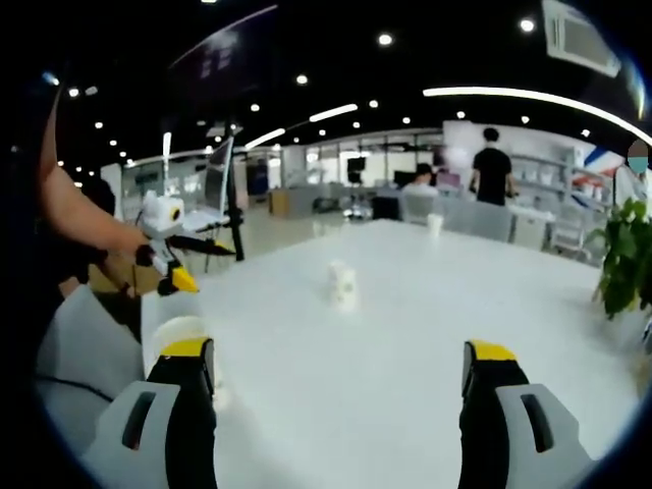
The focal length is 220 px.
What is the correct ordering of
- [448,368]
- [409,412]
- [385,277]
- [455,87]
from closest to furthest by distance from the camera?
[409,412] → [448,368] → [385,277] → [455,87]

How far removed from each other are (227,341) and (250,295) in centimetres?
15.8

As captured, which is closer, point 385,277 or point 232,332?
point 232,332

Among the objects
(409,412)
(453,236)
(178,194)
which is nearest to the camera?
(409,412)

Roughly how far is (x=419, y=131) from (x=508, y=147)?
243.3cm

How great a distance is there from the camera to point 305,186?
213.36 inches

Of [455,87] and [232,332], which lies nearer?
[232,332]

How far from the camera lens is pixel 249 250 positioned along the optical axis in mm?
3337

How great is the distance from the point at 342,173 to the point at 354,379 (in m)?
5.703

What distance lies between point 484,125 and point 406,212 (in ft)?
11.402

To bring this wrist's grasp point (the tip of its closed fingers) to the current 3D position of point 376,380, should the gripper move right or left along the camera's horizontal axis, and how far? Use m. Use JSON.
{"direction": "right", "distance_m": 0.041}

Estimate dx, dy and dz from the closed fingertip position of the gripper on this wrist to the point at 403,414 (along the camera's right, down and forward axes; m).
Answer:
(0.066, 0.135, 0.058)

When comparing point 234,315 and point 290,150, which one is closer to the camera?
point 234,315

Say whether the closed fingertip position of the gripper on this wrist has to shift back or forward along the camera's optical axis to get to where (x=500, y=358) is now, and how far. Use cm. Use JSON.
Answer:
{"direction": "back", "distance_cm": 6.1}

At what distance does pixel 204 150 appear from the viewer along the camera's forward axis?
189.93 inches

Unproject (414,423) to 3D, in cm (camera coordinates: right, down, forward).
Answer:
(8.7, 19.5, 17.0)

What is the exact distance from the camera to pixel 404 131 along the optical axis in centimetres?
496.8

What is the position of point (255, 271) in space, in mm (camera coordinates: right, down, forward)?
(-232, 66, 586)

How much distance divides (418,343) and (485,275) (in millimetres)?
360

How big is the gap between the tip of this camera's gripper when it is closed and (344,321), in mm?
255

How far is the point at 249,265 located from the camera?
2.068 ft

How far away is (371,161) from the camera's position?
5430mm

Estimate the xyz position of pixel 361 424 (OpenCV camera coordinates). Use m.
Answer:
(0.027, 0.194, 0.179)

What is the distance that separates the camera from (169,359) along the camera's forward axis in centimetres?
6.7

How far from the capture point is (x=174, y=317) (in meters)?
0.350

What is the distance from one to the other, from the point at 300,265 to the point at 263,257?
153 millimetres

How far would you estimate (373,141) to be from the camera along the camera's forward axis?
526.2 cm
